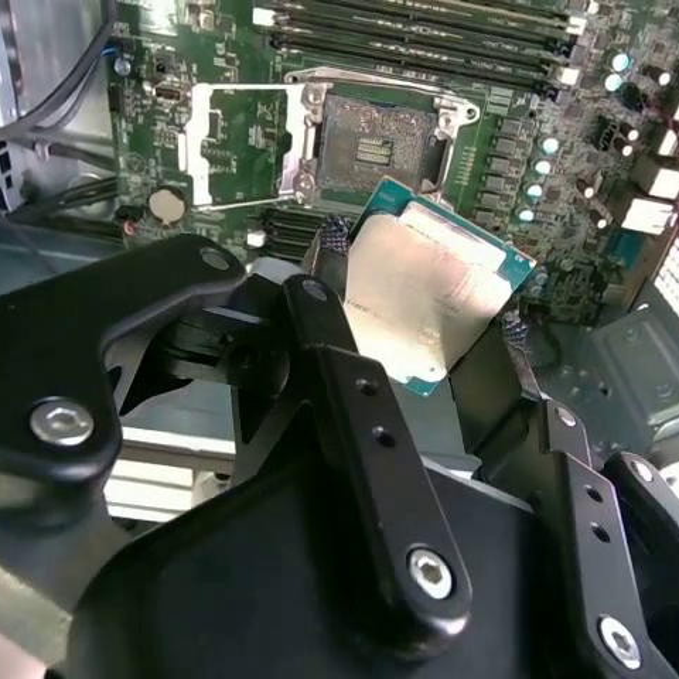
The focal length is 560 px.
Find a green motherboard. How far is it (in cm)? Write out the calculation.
Location: (263, 113)
Opposite edges: (119, 161), (634, 161)
Size in pixels = 634 - 119 = 515 px
Actual size ≈ 28.6 cm
Depth = focal length * actual size / size in pixels = 560 * 28.6 / 515 = 31.1 cm
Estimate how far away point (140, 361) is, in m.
0.099
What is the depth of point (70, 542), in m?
0.061
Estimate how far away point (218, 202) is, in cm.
32.6
